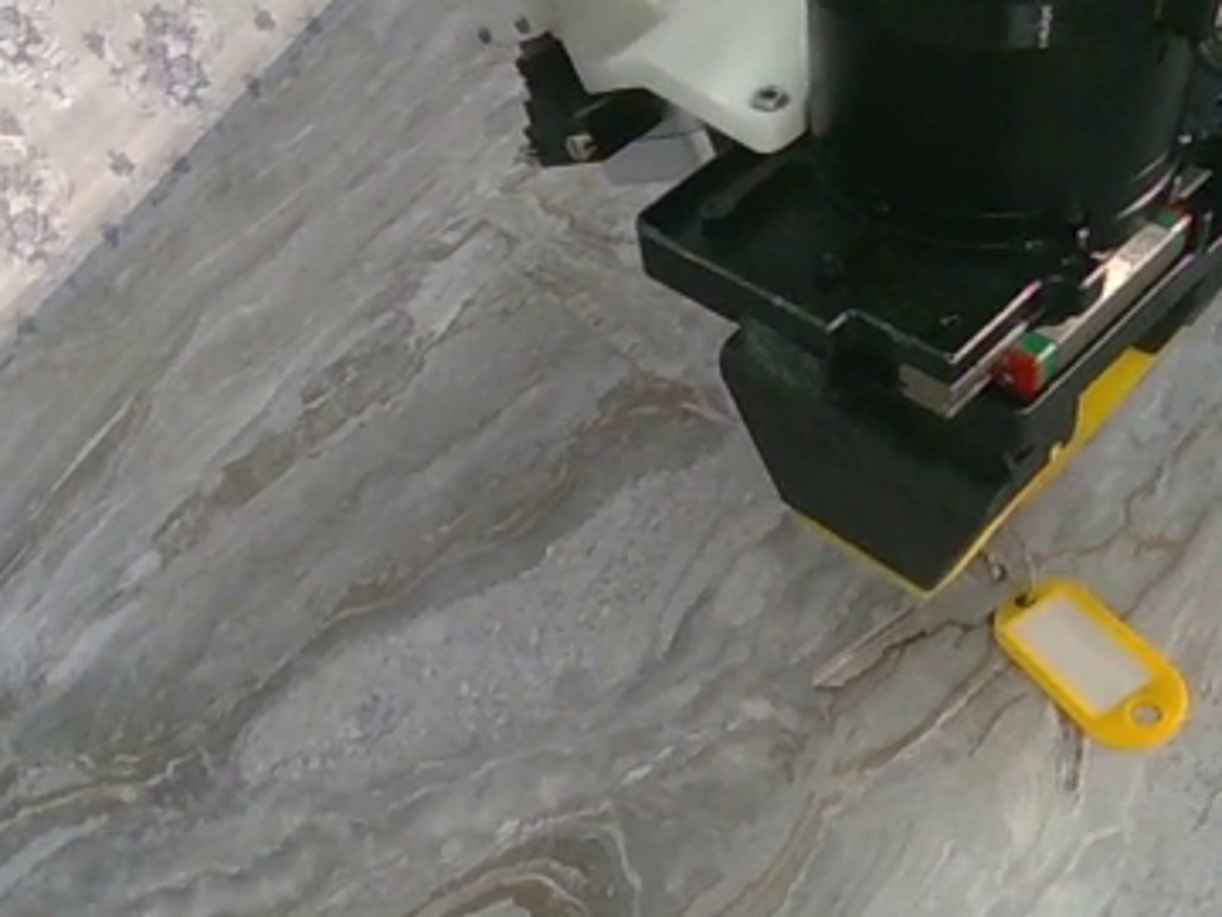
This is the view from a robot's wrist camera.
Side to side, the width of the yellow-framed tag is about 23 mm.
